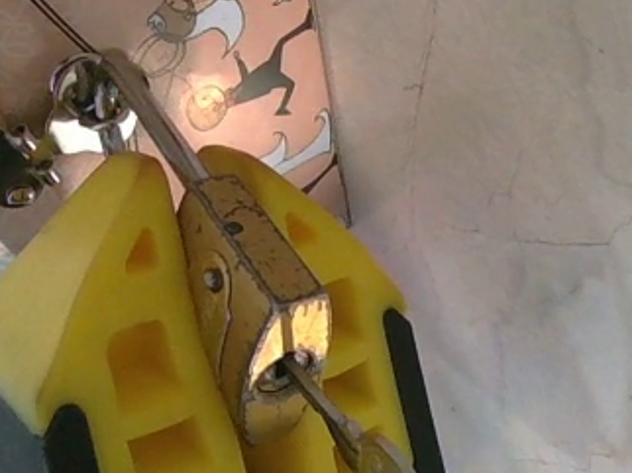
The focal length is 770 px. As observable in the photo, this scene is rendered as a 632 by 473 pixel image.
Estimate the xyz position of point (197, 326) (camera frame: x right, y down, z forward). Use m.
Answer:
(-0.016, 0.013, 0.108)

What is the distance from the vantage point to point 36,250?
0.113 metres

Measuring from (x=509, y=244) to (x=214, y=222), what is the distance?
0.297ft

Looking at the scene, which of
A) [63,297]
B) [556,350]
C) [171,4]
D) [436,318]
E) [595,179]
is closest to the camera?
[63,297]

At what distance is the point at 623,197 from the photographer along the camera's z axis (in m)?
0.127

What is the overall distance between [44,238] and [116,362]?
0.072ft

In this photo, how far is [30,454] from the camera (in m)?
0.098

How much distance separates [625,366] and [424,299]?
3.53 inches

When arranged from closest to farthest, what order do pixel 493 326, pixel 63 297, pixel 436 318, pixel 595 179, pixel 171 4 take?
pixel 63 297
pixel 595 179
pixel 171 4
pixel 493 326
pixel 436 318

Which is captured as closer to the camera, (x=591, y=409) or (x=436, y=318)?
(x=591, y=409)

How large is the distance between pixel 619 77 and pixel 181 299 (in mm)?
71

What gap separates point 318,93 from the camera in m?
0.198

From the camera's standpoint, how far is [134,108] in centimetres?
12.7

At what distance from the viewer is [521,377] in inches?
8.62

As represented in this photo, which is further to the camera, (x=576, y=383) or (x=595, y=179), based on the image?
(x=576, y=383)

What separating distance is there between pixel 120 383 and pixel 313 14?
0.106m

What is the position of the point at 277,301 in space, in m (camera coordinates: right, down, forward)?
(-0.004, 0.008, 0.095)

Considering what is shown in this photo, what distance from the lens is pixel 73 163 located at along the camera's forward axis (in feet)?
0.480

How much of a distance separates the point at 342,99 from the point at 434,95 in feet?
0.145

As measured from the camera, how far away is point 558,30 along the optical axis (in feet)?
0.379

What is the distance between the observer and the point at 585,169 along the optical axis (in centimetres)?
13.1

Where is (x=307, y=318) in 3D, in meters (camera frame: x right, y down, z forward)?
(-0.001, 0.010, 0.098)

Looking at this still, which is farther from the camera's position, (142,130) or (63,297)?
(142,130)
